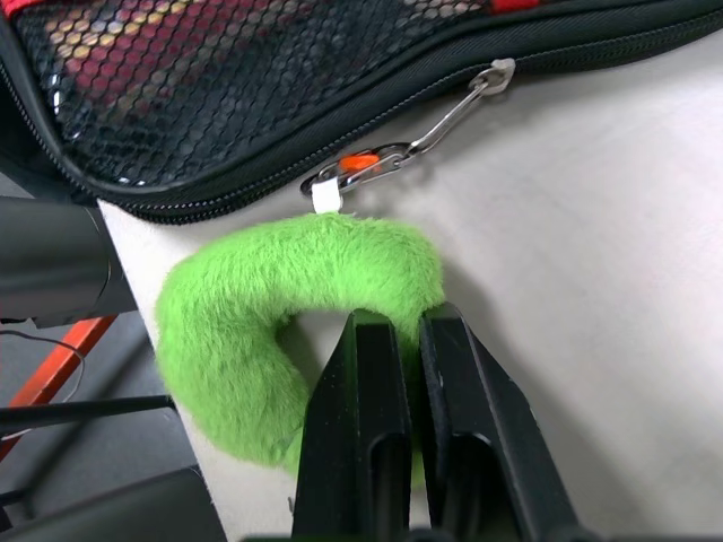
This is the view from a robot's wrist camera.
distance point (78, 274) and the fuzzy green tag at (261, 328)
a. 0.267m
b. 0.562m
a.
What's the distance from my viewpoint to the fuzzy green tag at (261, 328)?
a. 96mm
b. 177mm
a.
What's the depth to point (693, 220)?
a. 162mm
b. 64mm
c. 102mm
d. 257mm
c.
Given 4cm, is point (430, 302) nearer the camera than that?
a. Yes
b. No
b.
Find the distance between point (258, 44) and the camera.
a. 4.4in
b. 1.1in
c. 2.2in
a.
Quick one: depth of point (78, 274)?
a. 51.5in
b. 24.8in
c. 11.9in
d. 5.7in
c.
